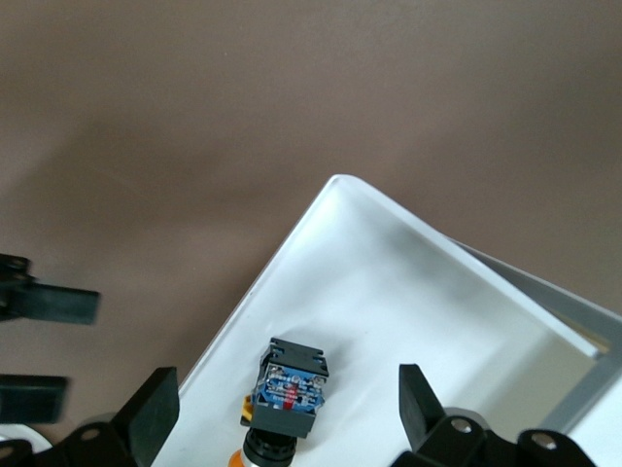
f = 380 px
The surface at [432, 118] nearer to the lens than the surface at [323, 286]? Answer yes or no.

no

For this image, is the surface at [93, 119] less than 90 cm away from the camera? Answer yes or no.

yes

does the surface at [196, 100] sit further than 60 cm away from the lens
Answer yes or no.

no

